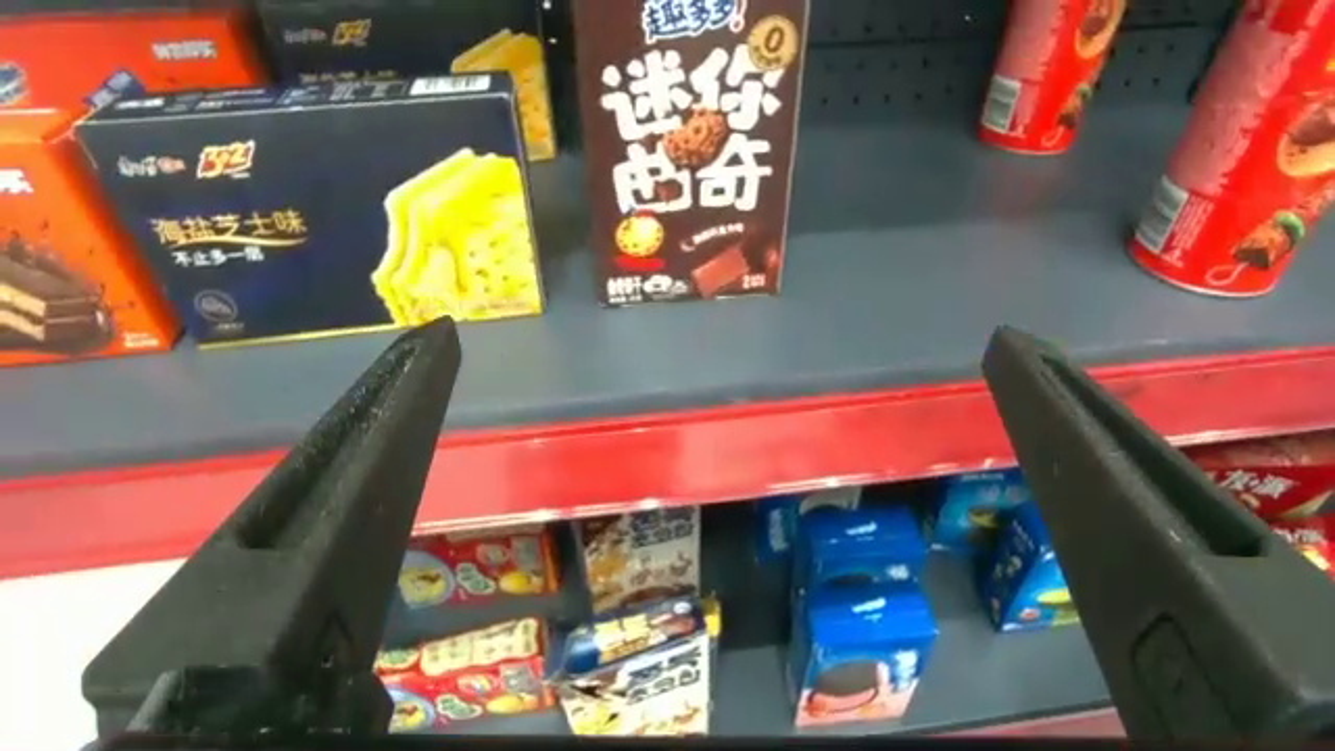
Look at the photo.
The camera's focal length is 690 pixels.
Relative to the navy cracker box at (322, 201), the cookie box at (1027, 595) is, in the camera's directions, 453mm to the right, 261mm down and 323mm forward.
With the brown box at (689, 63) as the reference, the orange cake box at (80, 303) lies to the left in the picture.
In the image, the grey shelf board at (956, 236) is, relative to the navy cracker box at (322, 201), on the right.
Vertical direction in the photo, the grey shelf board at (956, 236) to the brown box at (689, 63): up.
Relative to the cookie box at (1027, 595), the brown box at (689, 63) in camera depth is closer.
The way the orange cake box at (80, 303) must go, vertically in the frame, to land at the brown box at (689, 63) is up.
